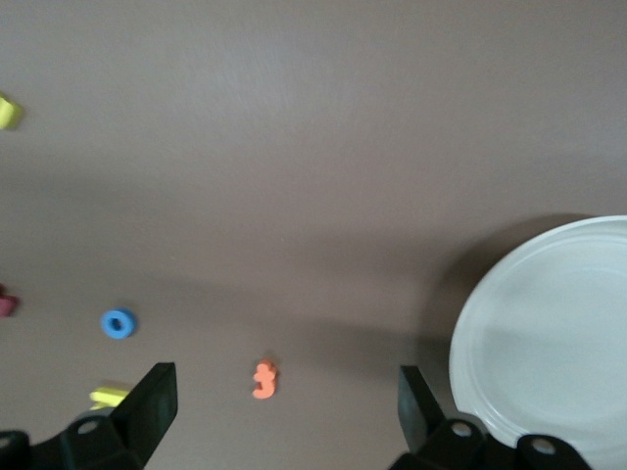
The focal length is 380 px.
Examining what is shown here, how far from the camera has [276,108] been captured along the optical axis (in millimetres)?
270

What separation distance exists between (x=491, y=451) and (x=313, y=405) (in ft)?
0.752

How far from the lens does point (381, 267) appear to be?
0.925ft

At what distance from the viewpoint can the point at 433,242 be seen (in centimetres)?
27.4

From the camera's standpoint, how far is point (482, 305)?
265 millimetres

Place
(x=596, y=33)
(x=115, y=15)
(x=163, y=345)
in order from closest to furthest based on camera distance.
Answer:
(x=596, y=33), (x=115, y=15), (x=163, y=345)

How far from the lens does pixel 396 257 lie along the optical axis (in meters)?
0.279

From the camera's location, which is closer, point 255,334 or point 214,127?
point 214,127

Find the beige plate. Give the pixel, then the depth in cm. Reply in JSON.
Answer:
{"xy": [558, 334], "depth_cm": 27.0}

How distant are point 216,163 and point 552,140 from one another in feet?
0.772

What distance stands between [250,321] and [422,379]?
0.630 feet

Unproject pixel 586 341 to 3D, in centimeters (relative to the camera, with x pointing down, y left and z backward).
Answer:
(7.5, -19.4, -26.9)

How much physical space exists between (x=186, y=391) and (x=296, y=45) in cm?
28.8

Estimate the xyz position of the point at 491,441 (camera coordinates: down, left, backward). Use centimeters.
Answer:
(5.7, -4.9, -10.5)

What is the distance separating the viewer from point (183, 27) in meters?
0.267

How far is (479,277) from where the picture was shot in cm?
27.5

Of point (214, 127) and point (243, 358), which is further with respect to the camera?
point (243, 358)

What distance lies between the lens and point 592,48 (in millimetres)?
240
